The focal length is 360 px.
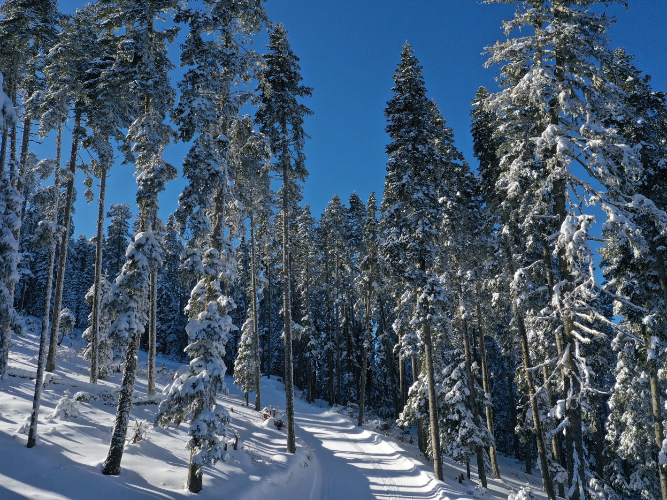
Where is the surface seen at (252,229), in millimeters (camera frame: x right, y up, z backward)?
(-5887, 1476, -25666)

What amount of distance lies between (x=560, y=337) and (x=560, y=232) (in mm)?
3018

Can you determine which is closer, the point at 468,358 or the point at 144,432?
the point at 144,432

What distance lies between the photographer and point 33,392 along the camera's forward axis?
16.4m

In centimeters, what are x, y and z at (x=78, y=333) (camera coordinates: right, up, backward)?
(-3424, -1123, -4634)

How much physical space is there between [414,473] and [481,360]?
9804 millimetres

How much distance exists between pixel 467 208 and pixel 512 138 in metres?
11.5

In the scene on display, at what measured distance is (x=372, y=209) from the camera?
28.4 meters

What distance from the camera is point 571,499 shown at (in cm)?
988

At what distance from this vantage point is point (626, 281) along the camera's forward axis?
15410mm

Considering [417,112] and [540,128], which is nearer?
[540,128]

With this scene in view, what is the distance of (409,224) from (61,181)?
15867 millimetres

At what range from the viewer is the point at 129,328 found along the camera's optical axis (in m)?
10.4

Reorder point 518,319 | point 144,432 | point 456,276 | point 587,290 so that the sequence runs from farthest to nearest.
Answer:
point 456,276
point 518,319
point 144,432
point 587,290

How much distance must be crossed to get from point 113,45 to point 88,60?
6.53ft

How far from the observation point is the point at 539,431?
691 inches

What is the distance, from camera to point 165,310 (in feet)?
172

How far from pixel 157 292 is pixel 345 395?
3196cm

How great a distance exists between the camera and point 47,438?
1157 cm

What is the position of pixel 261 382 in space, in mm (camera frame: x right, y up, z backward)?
(-8136, -14994, -39888)

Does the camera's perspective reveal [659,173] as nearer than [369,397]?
Yes

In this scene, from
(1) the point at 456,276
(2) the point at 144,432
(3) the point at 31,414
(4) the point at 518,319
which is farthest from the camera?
(1) the point at 456,276

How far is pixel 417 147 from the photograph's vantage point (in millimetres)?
17894
